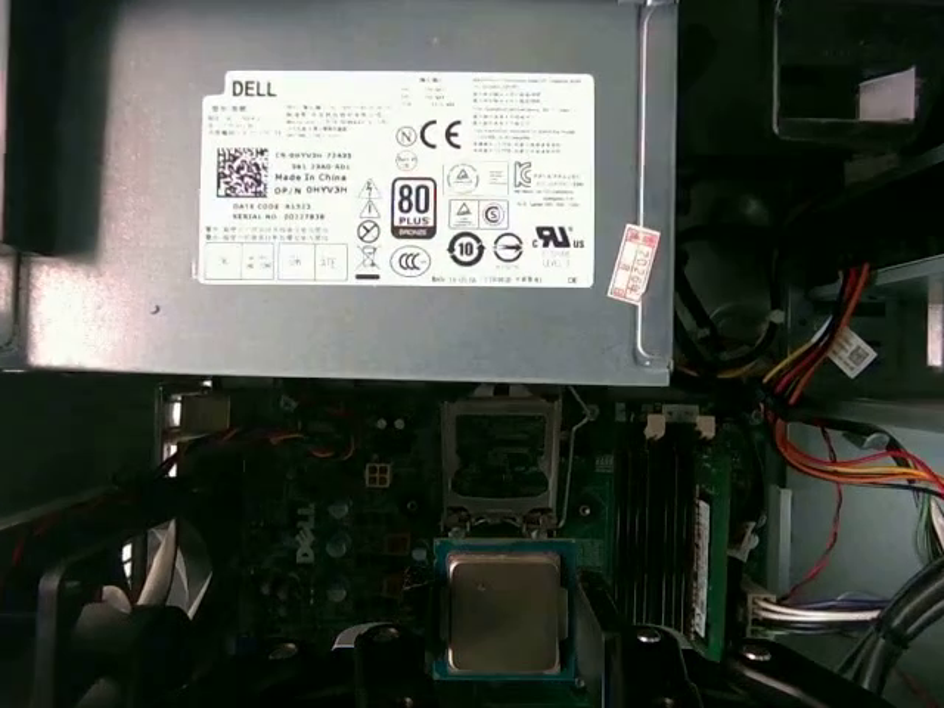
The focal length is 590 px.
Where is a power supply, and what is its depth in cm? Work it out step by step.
Pixel: (400, 193)
Edge pixels: (19, 183), (674, 193)
Size in the image = √((674 − 19)² + (193 − 183)²) = 655 px
Physical size ≈ 12.5 cm
Depth = focal length × physical size / size in the image = 590 × 12.5 / 655 = 11.3 cm
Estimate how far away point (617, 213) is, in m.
0.115
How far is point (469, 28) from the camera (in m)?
0.115
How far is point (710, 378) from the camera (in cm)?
24.6
